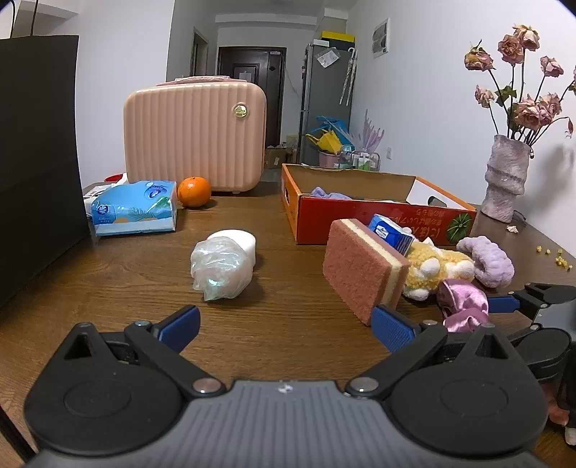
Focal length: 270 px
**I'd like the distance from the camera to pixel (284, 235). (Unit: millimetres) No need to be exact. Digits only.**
402

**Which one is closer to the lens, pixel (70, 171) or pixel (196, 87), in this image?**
pixel (70, 171)

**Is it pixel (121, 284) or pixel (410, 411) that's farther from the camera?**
pixel (121, 284)

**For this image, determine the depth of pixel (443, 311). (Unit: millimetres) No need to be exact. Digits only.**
246

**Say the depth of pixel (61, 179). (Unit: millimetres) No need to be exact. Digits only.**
276

